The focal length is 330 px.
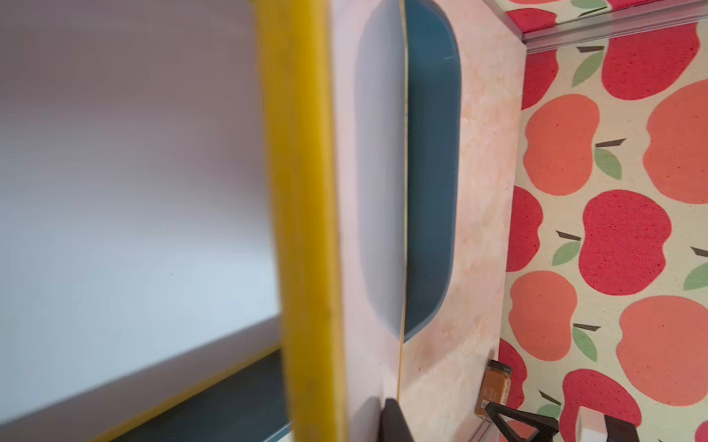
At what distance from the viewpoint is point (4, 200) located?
5.06 inches

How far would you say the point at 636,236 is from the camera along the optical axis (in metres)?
0.585

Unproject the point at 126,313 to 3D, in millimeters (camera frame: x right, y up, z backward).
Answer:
(-109, -42, -162)

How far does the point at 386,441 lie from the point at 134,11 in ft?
0.613

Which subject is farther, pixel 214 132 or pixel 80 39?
pixel 214 132

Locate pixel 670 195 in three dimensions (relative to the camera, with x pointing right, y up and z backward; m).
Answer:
(0.545, 0.041, -0.550)

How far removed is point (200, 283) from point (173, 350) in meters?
0.035

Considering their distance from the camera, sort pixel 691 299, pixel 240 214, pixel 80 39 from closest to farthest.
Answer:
pixel 80 39, pixel 240 214, pixel 691 299

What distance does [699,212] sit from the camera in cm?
52.7

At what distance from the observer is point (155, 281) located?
0.556ft

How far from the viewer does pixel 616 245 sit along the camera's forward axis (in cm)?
60.6

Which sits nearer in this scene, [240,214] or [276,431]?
[276,431]

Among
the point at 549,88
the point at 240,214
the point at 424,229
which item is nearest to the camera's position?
the point at 240,214

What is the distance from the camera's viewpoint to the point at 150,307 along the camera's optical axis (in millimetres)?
169

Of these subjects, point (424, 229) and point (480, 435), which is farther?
point (480, 435)

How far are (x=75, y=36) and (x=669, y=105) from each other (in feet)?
2.539

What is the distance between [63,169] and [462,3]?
44.6 centimetres

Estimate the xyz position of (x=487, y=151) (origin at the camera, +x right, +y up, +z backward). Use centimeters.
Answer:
(21.9, 10.7, -53.3)

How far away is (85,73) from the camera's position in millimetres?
141

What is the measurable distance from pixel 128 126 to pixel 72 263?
2.40 inches

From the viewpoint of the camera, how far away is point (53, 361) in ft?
0.473

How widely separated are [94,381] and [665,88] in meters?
0.809

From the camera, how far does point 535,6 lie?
56.6 cm
